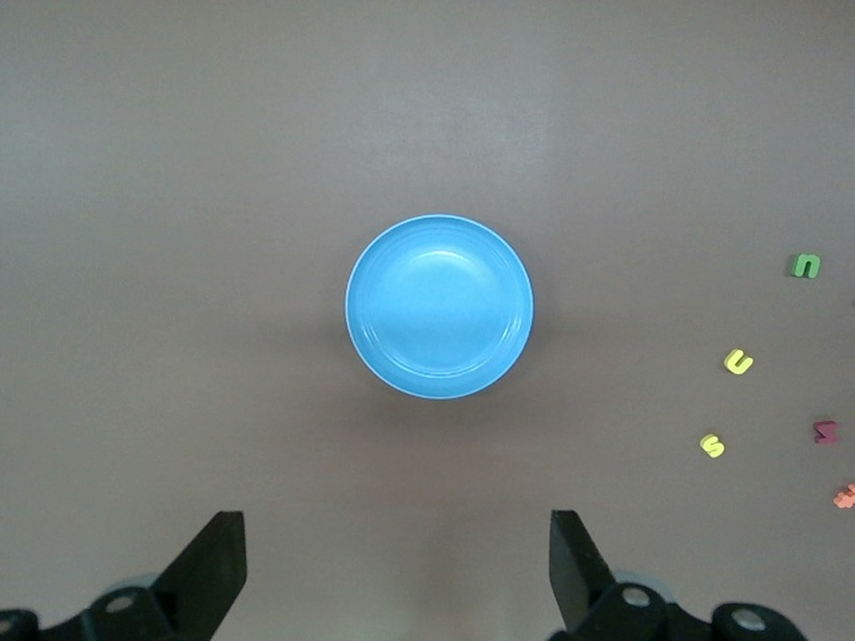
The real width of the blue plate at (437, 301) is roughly 0.196 metres.
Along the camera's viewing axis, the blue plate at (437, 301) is 0.563 metres out.
